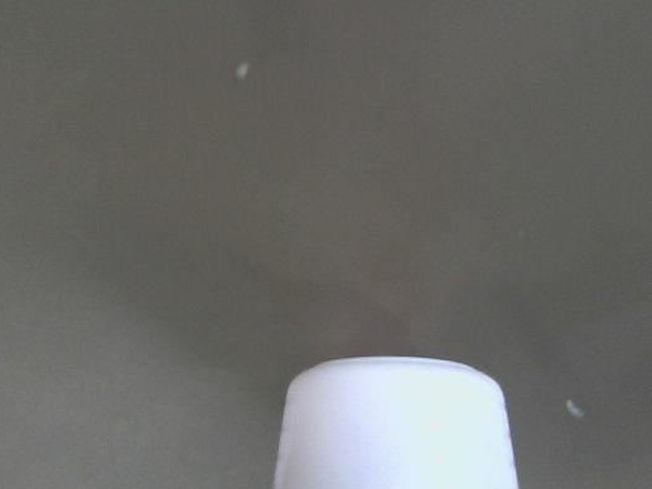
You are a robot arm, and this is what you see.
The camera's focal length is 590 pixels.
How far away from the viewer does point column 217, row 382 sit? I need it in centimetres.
About 18.2 cm
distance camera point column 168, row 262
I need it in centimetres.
About 15.4 cm
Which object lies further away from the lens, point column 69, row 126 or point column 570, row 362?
Point column 570, row 362
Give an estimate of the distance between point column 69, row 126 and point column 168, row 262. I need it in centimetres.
About 4.2 cm
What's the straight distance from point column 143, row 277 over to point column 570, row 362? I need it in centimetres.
About 13.9 cm
